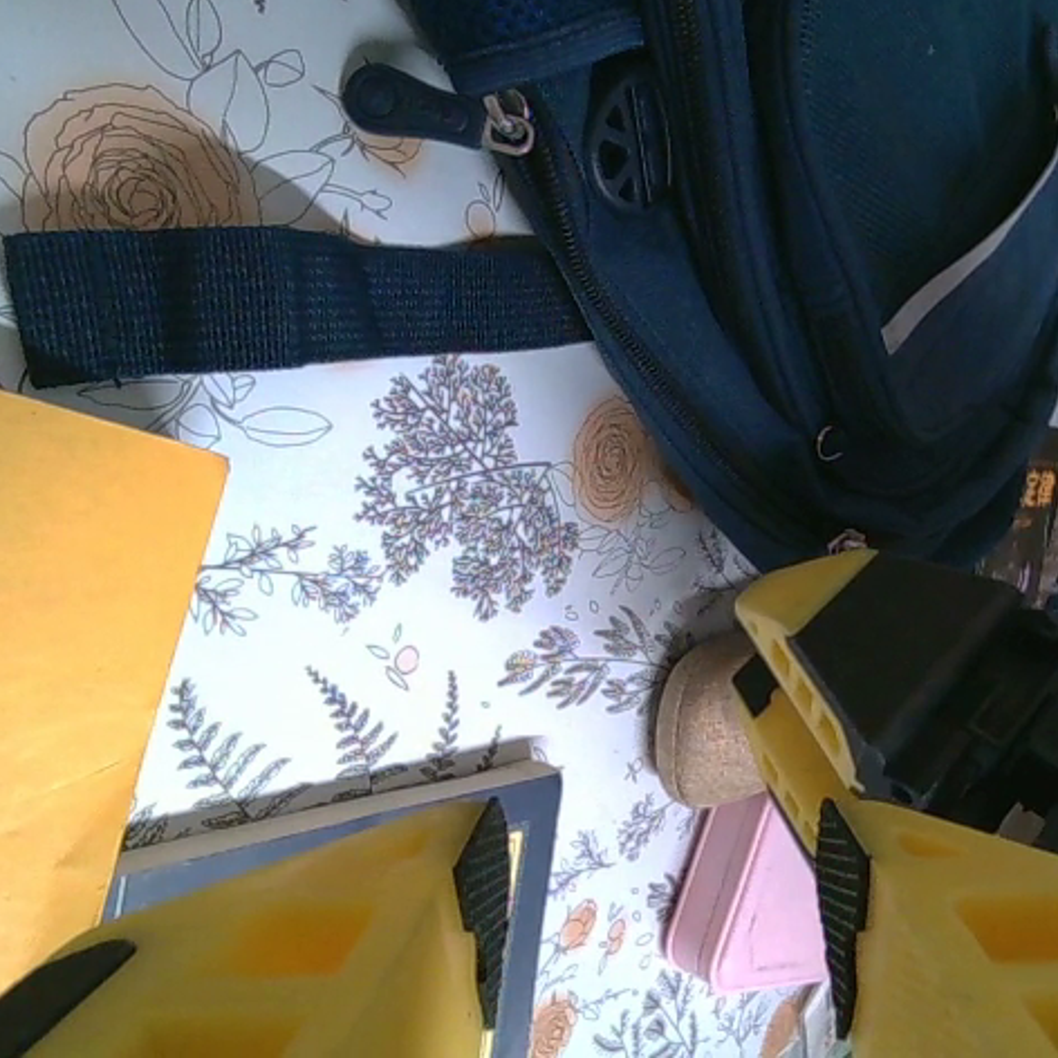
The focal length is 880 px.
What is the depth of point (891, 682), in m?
0.196
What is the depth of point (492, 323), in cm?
21.9
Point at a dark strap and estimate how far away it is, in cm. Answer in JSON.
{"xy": [180, 301], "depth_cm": 15.5}
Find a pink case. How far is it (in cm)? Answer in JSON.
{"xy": [743, 933], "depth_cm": 34.1}
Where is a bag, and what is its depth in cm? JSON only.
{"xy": [799, 193], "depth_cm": 21.5}
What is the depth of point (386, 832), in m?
0.082
